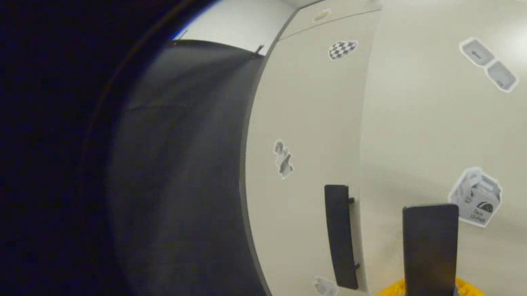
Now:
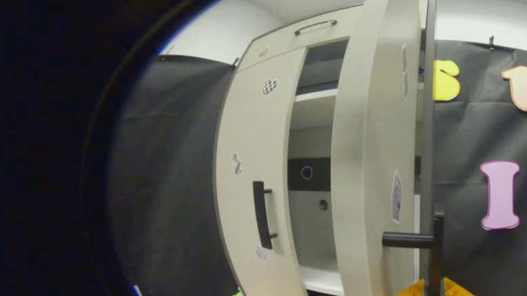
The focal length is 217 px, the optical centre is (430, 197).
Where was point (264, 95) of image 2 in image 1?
[334, 60]
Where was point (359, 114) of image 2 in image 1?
moved
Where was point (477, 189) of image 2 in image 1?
out of view
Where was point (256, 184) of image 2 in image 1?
[331, 190]
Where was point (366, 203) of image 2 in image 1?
moved
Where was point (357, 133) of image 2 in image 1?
moved
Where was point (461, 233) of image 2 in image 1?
hidden
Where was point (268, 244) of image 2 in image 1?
[352, 279]
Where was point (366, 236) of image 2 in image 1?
moved
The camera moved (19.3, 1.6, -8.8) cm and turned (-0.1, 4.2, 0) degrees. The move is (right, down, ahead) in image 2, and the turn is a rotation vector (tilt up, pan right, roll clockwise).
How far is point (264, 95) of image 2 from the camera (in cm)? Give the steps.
Same point in image 1: (334, 60)
Lens distortion: too large to triangulate
Depth by eye ≈ 31.4 cm
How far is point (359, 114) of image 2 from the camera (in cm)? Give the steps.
Same point in image 1: it moved, so can't triangulate
Depth by eye ≈ 8.3 cm
